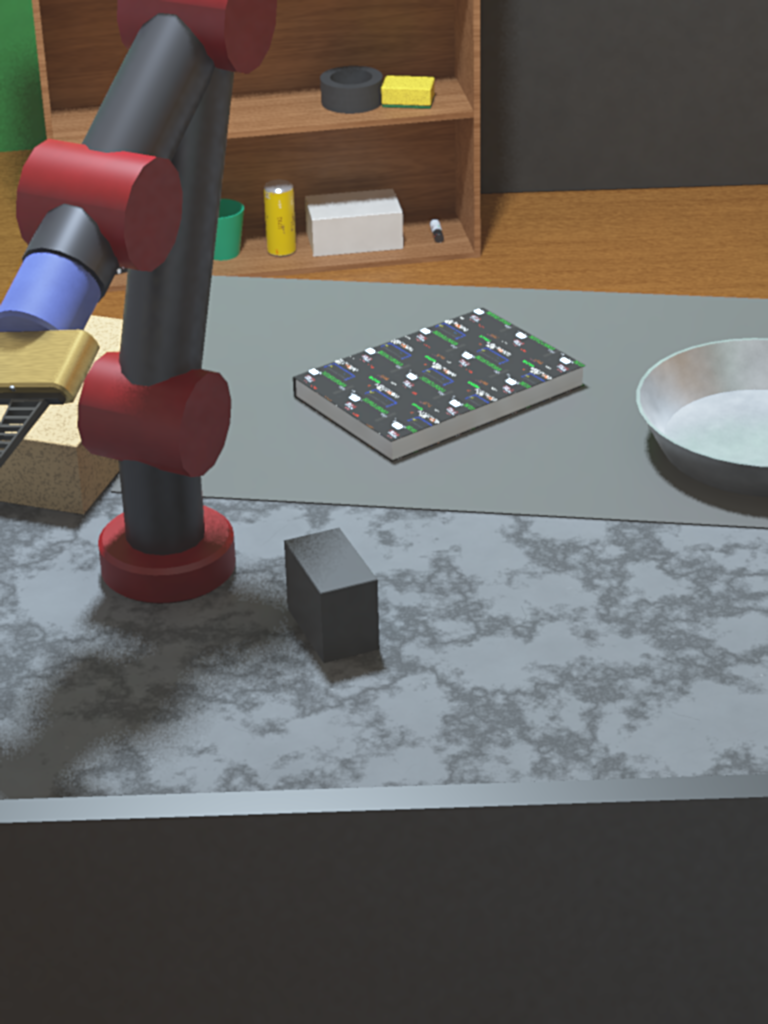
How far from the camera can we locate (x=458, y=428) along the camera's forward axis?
209.9cm

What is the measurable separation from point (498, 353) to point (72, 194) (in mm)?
618

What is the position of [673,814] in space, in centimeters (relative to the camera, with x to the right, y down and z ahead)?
(16.1, 16.8, 126.3)

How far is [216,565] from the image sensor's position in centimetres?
188.1

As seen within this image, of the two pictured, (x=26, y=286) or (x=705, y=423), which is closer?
(x=26, y=286)

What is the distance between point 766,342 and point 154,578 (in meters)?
0.66

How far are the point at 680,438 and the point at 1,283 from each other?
7.554ft

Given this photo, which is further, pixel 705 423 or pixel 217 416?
pixel 705 423

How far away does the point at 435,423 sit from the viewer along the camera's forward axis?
207.7 cm

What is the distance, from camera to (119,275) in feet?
13.55

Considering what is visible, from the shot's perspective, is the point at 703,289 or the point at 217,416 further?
the point at 703,289

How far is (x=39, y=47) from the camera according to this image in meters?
3.84

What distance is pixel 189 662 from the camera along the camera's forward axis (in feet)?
5.93

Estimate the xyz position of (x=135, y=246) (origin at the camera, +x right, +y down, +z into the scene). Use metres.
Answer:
(-0.185, -0.198, 1.689)

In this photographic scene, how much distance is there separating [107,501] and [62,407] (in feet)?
0.30

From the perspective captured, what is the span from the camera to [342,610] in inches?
70.20

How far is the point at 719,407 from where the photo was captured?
6.975 feet

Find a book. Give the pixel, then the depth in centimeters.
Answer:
[438,383], 214.1 centimeters
